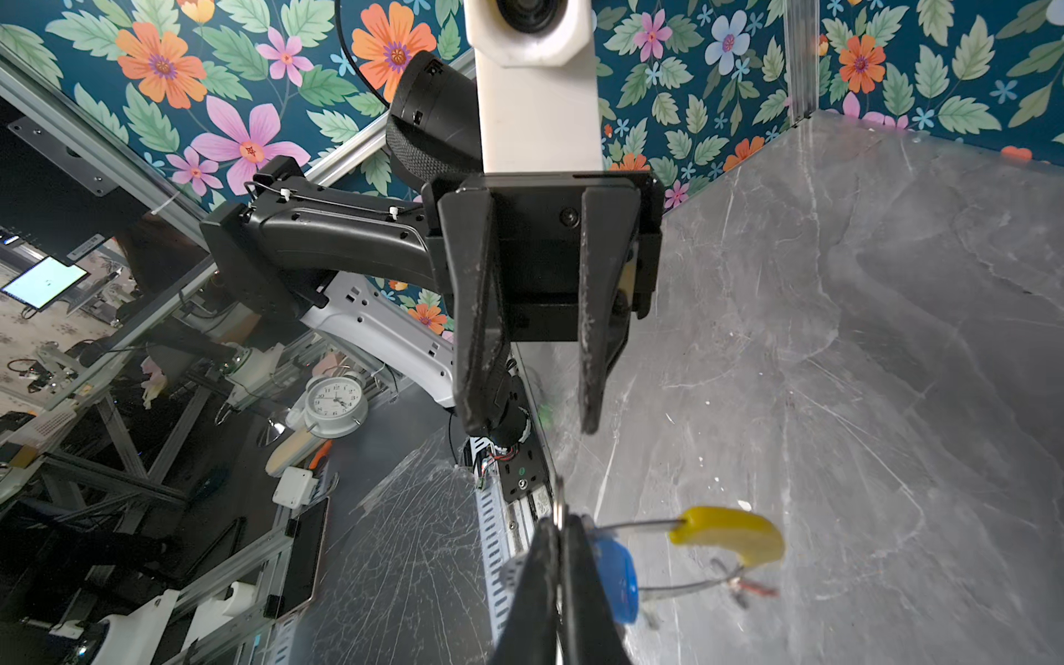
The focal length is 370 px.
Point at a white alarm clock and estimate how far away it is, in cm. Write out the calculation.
Pixel: (330, 409)
Edges: (327, 377), (327, 438)
Size in the image = 438 - 377 = 61 px
Actual size ≈ 11.8 cm
Depth = focal length × actual size / size in the image = 370 × 11.8 / 61 = 71.6 cm
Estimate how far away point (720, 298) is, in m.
0.569
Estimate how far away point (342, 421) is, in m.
0.748
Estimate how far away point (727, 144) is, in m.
0.789
